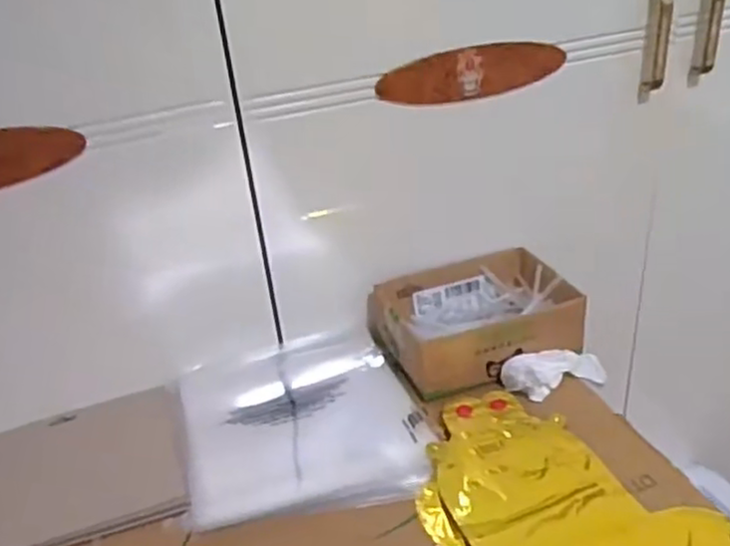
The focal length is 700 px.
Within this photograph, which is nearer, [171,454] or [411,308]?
[171,454]

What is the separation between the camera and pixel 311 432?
0.823 metres

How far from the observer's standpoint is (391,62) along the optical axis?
69.8cm

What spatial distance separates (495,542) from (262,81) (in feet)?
1.446

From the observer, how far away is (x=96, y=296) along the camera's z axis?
2.384ft

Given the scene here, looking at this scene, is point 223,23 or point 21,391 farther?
point 21,391

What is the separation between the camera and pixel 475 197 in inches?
37.91

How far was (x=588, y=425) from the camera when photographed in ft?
2.113

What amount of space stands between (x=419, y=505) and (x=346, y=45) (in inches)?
16.69

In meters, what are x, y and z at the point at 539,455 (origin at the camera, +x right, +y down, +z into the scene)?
(0.148, 0.156, 0.598)

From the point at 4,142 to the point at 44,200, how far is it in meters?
0.068

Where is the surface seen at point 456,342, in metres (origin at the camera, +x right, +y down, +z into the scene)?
(0.087, 0.066, 0.668)

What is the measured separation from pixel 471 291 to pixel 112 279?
15.09 inches

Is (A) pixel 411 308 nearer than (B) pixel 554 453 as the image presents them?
No

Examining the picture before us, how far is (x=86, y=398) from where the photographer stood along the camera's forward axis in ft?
2.472

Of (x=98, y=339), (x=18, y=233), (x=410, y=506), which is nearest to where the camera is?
(x=410, y=506)

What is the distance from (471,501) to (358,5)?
0.458 meters

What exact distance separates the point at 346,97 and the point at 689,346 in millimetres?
764

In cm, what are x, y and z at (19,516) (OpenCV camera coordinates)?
(-28.9, 20.4, 58.8)

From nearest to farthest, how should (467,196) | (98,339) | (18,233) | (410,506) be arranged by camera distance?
(410,506) → (18,233) → (98,339) → (467,196)

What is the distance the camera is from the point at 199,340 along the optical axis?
77.4 cm

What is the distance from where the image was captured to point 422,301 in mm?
765

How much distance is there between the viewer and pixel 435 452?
0.607m
